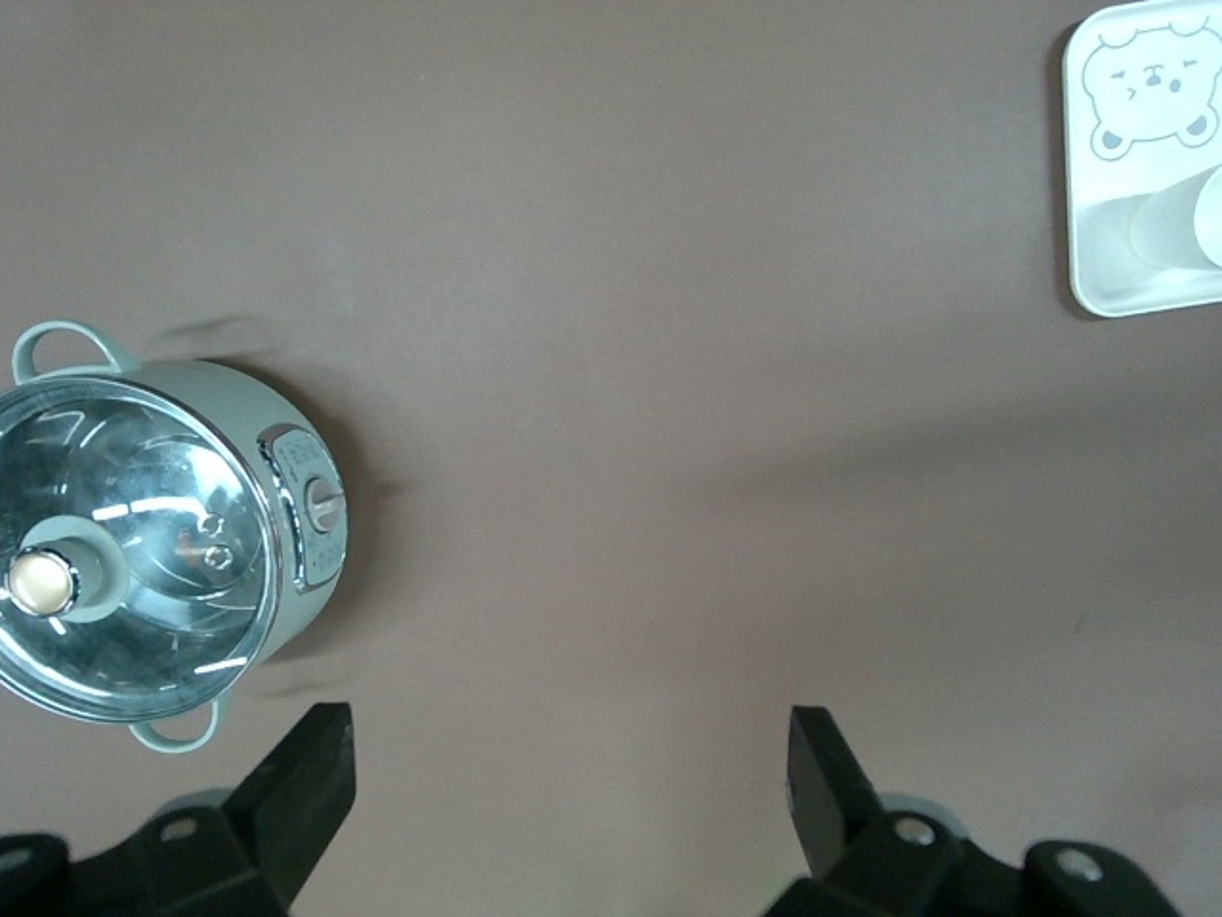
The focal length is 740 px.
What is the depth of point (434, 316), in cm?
59.2
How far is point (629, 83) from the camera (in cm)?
55.8
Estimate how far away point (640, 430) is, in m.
0.604
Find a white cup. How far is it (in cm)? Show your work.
Pixel: (1177, 220)
Endpoints: (1175, 184), (1175, 266)
Size in pixels = 266 - 184 = 82 px
Actual size ≈ 5.7 cm
Depth = focal length × actual size / size in pixels = 740 × 5.7 / 82 = 51.4 cm
